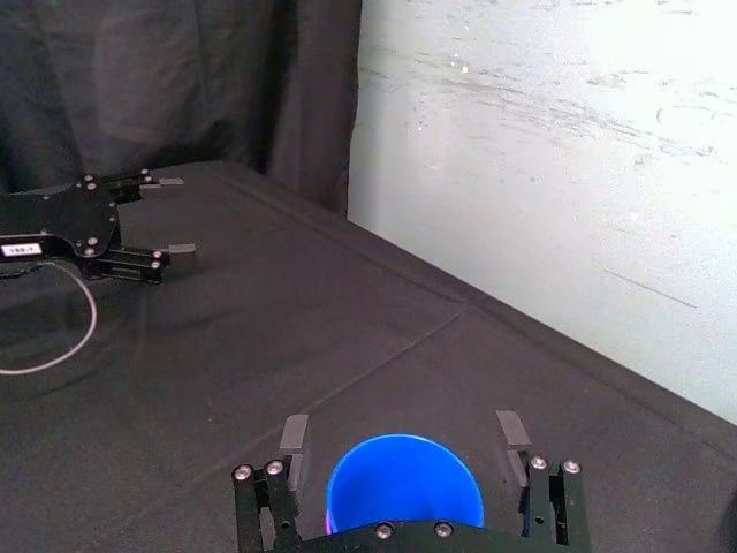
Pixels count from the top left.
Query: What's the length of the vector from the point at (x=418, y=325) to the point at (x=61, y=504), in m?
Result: 0.301
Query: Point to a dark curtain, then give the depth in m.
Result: (x=174, y=82), 0.702m
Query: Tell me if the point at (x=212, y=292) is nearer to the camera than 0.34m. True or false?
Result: False
